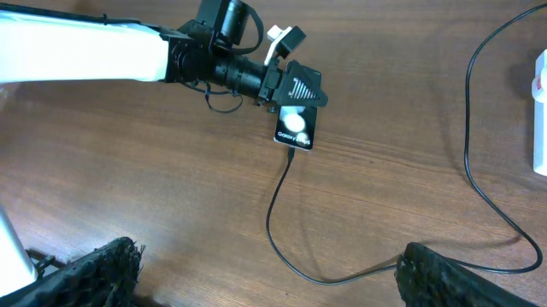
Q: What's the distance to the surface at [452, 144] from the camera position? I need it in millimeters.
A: 432 mm
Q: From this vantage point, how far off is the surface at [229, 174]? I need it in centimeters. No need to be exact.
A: 51 cm
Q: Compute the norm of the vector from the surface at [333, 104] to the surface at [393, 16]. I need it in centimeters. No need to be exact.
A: 24 cm
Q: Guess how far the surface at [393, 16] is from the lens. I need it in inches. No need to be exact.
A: 22 in
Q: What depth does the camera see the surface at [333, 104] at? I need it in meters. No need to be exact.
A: 0.51 m
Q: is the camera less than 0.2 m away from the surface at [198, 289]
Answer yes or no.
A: no
